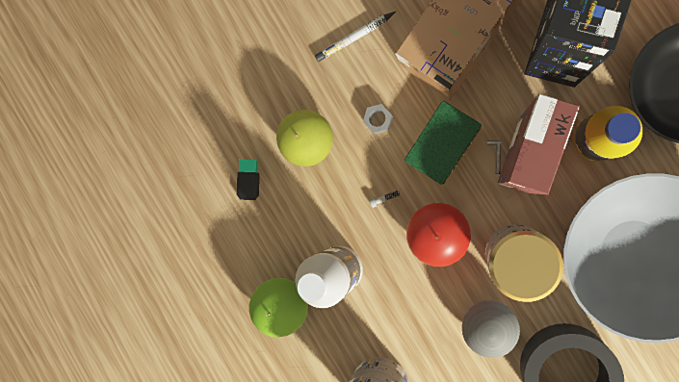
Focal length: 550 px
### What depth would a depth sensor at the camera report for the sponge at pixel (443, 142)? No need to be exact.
0.65 metres

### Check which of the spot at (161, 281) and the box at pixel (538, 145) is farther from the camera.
the spot at (161, 281)

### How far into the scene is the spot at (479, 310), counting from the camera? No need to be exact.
0.62 metres

